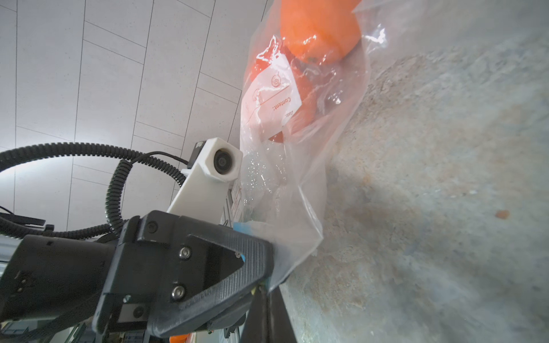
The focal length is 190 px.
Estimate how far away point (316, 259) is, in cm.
17.0
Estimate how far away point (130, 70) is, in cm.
49.7
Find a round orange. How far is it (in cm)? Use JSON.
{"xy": [319, 24], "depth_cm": 16.4}
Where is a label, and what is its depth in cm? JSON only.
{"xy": [271, 100], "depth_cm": 20.5}
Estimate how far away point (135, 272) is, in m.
0.13
